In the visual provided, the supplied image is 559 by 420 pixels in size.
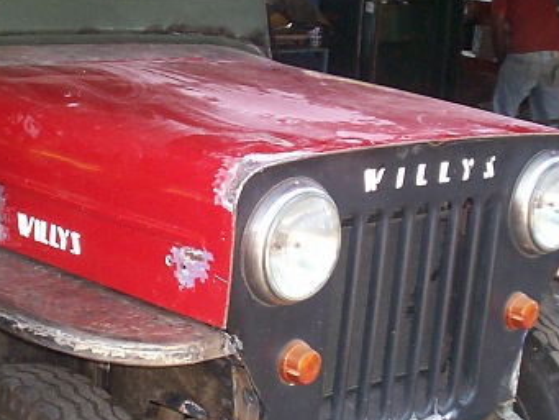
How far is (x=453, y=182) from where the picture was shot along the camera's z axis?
2.64 m

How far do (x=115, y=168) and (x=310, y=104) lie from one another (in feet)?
2.19

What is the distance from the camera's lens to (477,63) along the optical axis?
36.5 feet

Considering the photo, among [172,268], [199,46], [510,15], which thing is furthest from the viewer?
[510,15]

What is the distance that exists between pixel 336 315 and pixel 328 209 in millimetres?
279

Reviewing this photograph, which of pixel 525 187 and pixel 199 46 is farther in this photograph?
pixel 199 46

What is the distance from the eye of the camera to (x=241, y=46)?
387cm

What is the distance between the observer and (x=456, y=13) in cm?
1075

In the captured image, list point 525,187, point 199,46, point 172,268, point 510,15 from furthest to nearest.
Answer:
point 510,15 → point 199,46 → point 525,187 → point 172,268

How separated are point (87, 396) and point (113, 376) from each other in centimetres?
29

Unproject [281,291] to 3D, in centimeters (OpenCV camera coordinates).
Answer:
(0, 16, 228)

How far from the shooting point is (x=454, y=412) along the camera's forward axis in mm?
2829

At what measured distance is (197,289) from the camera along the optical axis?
2.28 meters

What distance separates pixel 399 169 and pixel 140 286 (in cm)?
61

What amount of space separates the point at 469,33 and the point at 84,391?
9.15 meters

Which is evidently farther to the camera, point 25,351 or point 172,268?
point 25,351

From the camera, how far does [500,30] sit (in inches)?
337

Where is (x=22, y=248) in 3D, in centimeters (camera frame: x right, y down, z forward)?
(-59, 9, 263)

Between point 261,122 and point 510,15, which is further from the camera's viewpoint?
point 510,15

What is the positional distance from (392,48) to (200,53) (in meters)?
6.96

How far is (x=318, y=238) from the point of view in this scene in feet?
7.58

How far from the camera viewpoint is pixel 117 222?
7.91 ft

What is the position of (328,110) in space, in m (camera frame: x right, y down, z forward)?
(0.12, -0.24, 2.82)
